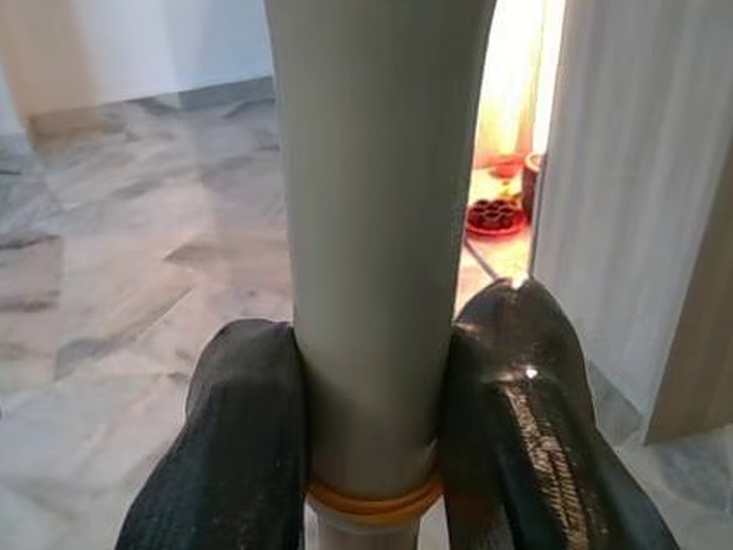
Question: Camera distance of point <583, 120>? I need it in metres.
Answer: 1.108

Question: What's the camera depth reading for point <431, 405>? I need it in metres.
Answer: 0.091

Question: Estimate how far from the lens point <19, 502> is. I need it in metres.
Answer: 1.042

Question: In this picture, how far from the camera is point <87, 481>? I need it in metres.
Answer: 1.072

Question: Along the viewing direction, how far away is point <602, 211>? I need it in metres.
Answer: 1.100

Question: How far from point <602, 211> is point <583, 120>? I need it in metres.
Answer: 0.143

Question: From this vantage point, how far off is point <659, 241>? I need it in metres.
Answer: 0.986

